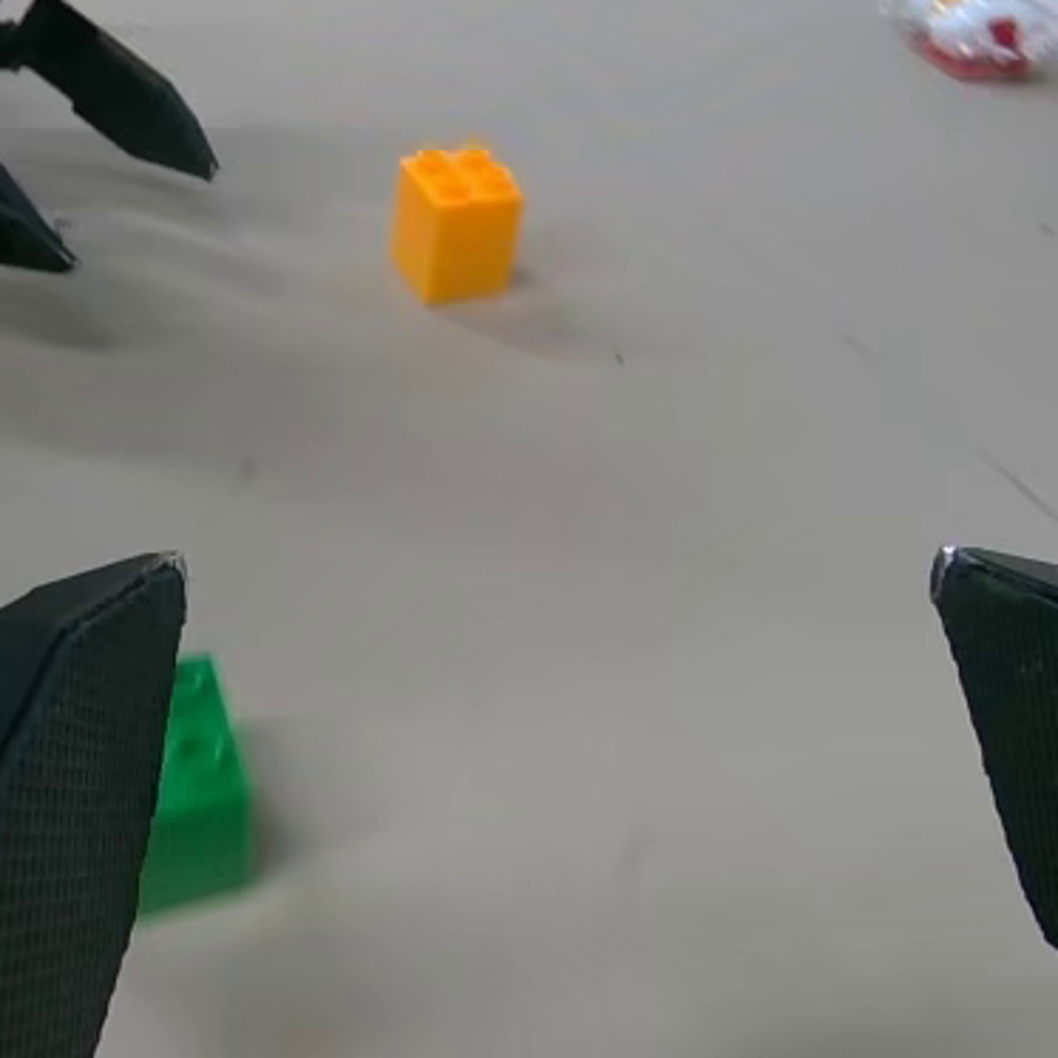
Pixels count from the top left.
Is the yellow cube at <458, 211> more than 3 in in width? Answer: no
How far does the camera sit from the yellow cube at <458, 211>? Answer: 13.6 in
